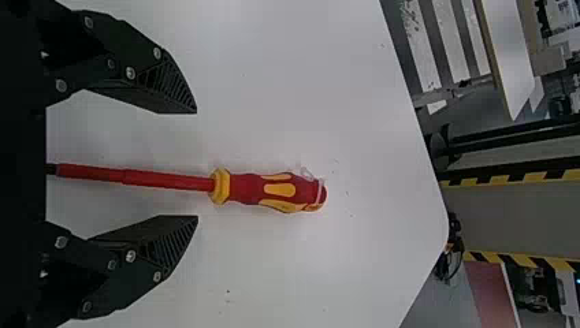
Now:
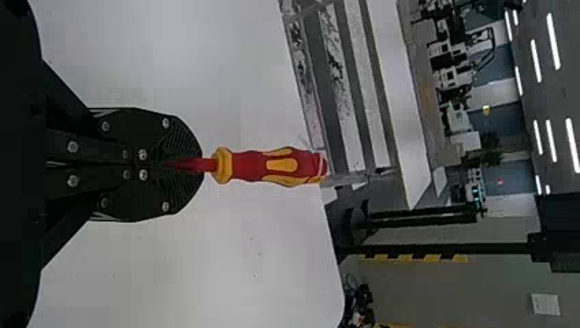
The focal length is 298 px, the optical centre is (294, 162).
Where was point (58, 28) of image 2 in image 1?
out of view
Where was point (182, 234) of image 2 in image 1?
[258, 147]
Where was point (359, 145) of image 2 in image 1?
[433, 63]
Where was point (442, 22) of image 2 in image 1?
out of view
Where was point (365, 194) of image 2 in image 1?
[445, 117]
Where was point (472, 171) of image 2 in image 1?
[578, 77]
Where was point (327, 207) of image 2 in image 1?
hidden
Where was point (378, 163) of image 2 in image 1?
[455, 78]
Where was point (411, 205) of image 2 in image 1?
[512, 118]
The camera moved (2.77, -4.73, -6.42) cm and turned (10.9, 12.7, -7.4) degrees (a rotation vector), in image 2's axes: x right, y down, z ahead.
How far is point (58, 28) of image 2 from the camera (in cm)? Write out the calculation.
In image 1: out of view, so can't triangulate
Estimated depth ≈ 24.0 cm
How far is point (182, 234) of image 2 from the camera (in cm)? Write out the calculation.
In image 1: (258, 147)
Lens distortion: small
With the camera's turn undone = (258, 147) rotated by (-10.9, -12.7, 7.4) degrees = (186, 195)
Disparity in y = 195 − 234 = -39 px
Pixels from centre = 195 − 162 = 33 px
Depth = (focal length × move down − pixels from centre × move ahead) / disparity = (298 × (-4.73) − 33 × (-6.42)) / (-39) = (-1409.54 − (-211.86)) / (-39) = -1197.68 / (-39) = 30.7 cm
